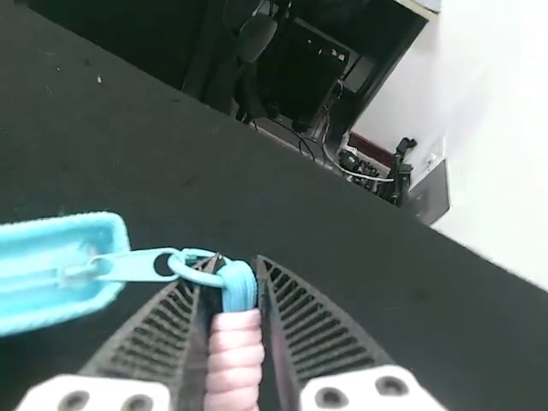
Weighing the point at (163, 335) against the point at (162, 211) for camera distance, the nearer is the point at (163, 335).
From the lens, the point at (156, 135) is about 392 mm away.
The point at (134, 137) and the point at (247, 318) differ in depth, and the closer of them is the point at (247, 318).
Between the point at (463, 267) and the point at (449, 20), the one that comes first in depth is the point at (463, 267).
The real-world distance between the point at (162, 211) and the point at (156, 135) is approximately 92 mm.
